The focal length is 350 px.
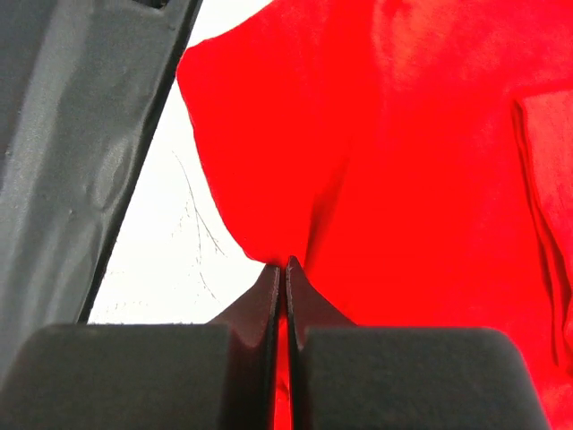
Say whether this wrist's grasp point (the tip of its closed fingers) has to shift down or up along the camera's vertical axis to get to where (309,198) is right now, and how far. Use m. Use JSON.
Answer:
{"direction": "up", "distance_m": 0.029}

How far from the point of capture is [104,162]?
182 mm

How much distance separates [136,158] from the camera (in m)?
0.182

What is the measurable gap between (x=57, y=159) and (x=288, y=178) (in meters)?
0.122

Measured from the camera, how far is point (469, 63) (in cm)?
17.1

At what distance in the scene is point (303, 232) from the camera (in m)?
0.172

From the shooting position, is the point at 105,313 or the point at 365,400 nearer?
the point at 365,400

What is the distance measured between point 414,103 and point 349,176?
0.048 meters

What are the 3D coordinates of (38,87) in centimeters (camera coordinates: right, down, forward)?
(-12.8, -6.8, 17.9)

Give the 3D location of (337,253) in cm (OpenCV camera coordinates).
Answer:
(2.5, 1.7, 17.8)

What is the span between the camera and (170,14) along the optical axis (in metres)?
0.174

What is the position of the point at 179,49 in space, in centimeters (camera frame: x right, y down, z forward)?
(-5.4, -8.5, 17.6)

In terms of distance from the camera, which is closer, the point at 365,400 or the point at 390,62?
the point at 365,400

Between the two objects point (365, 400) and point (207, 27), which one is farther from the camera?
point (207, 27)

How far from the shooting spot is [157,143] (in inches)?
7.10

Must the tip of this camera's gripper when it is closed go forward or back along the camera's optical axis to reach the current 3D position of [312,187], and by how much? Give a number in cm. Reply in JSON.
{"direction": "forward", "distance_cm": 2.4}

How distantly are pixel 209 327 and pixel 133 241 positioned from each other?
0.552 feet

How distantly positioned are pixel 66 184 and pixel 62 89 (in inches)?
1.93

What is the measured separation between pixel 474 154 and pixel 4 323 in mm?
265

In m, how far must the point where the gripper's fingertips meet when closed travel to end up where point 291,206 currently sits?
0.032

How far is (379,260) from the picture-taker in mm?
179

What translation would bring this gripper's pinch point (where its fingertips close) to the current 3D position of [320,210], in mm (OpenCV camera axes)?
(18, -24, 26)

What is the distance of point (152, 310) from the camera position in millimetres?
189

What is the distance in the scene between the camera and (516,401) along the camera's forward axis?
0.029 meters
